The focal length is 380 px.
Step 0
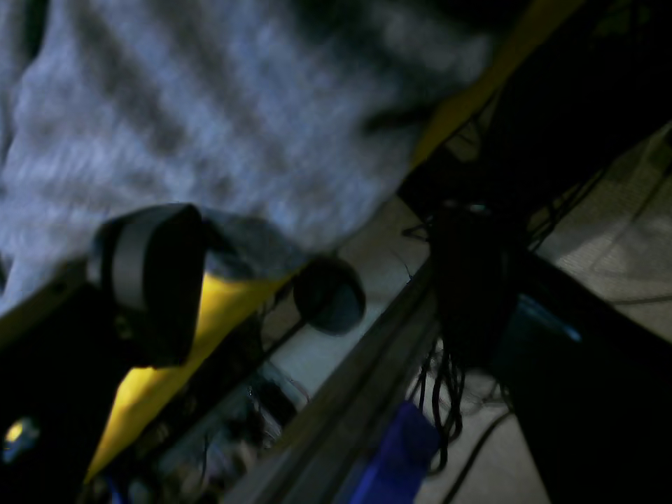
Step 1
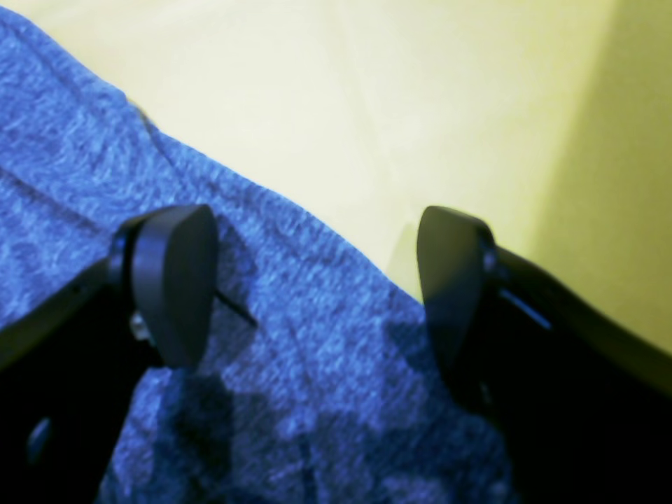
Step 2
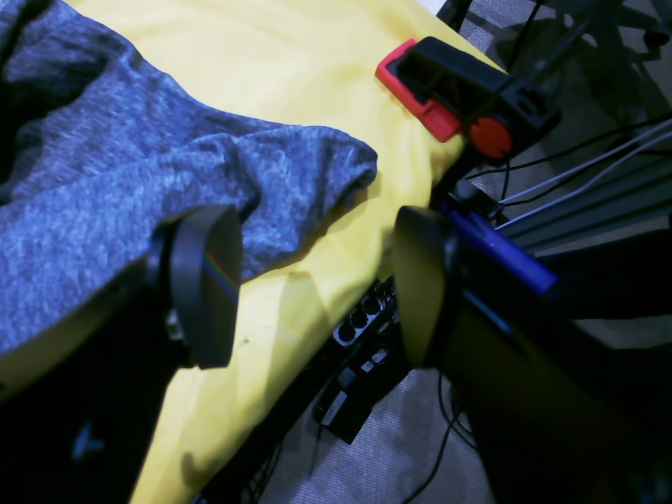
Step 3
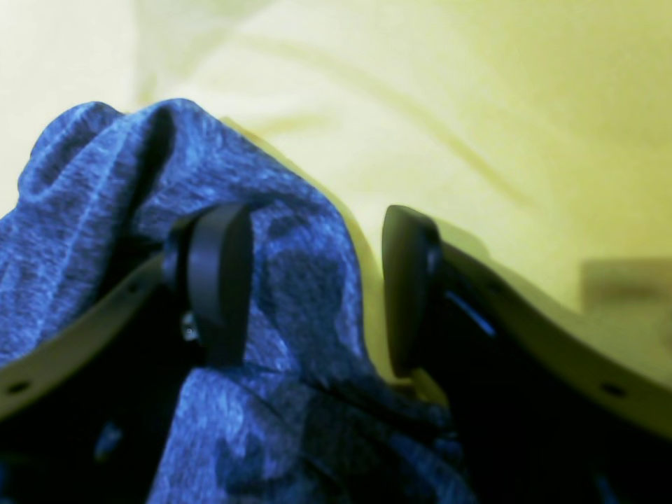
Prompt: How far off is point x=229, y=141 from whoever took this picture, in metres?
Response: ~0.123 meters

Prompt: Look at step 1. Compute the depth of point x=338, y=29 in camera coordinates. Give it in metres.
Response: ~0.137 meters

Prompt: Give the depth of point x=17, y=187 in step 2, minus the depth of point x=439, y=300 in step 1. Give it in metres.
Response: 0.076 meters

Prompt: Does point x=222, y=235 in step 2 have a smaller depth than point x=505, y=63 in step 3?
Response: Yes

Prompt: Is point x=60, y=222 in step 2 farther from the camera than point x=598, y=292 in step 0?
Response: No

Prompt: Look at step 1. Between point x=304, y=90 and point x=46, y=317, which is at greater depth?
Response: Point x=304, y=90

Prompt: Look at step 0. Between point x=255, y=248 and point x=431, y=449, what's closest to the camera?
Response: Point x=255, y=248

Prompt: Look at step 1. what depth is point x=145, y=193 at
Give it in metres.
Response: ~0.130 meters

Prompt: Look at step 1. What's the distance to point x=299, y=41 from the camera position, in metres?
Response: ~0.138 meters

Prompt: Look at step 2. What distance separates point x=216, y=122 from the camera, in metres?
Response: ~0.173 meters

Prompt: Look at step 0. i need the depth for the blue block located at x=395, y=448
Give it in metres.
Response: ~0.333 meters

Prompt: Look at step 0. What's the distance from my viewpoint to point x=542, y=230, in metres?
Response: ~0.733 meters

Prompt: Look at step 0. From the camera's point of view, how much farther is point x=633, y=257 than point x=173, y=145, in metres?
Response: ~0.572 meters

